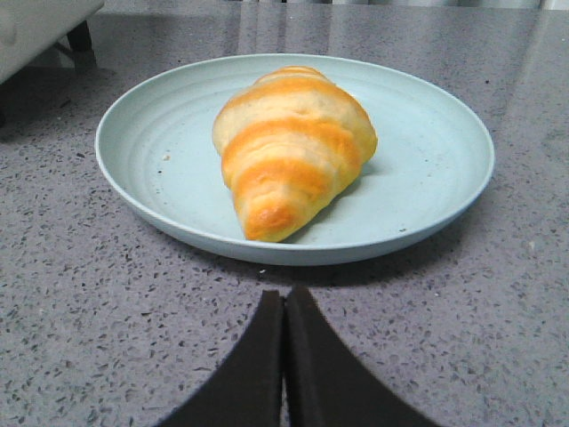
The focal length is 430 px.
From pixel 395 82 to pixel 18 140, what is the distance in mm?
238

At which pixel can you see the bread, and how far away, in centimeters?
[289,147], 19.4 centimeters

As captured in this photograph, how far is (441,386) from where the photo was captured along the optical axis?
0.145 metres

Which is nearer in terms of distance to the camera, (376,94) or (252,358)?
(252,358)

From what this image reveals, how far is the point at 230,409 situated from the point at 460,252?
157 mm

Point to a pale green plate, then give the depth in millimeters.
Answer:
[134,151], 241 millimeters

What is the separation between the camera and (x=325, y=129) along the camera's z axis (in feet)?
0.667

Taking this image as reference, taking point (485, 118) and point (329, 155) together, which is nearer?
point (329, 155)

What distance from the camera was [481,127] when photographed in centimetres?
23.0

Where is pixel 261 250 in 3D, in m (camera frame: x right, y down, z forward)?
(-0.010, 0.017, 0.161)

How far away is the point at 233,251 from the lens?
0.553 ft

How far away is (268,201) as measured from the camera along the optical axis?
0.601 feet

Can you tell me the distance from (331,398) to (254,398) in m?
0.012

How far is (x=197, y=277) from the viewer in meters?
0.181

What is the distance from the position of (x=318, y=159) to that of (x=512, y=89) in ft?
0.750

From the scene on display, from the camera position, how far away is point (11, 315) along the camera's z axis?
6.43 inches

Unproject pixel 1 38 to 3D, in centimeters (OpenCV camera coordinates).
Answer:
(-16.4, -9.5, 25.1)

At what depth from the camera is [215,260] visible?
0.620ft
